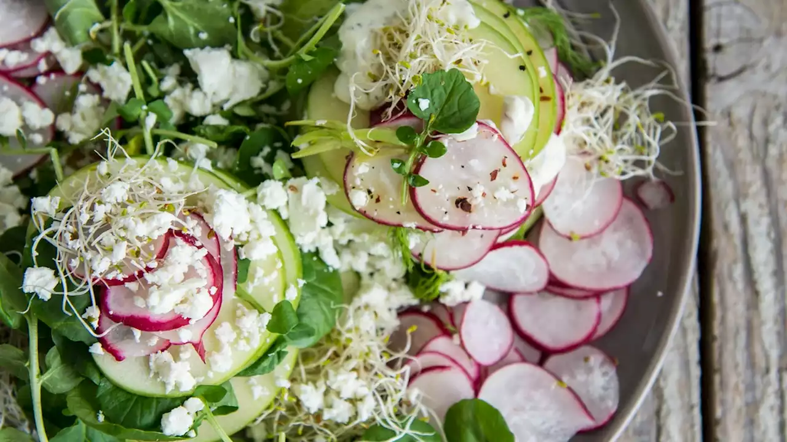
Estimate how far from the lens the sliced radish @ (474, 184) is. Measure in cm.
29.5 cm

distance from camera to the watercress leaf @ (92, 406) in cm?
29.6 cm

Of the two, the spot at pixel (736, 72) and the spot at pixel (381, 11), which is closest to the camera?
the spot at pixel (381, 11)

